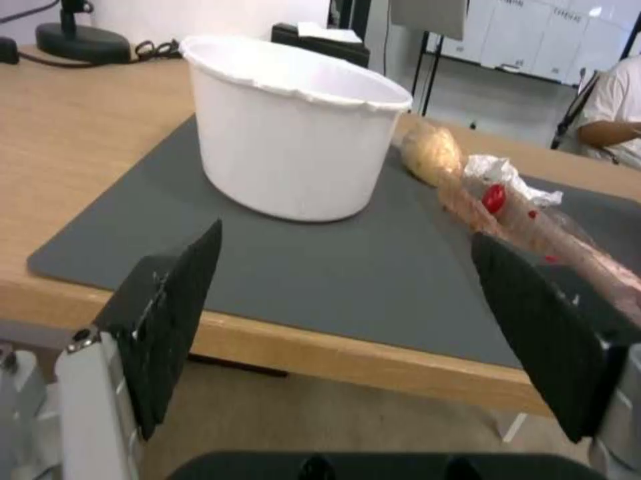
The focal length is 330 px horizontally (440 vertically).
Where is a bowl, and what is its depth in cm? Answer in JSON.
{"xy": [294, 134], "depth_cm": 26.1}
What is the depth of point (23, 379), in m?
0.069
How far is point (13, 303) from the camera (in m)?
0.209
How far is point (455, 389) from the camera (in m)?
0.224
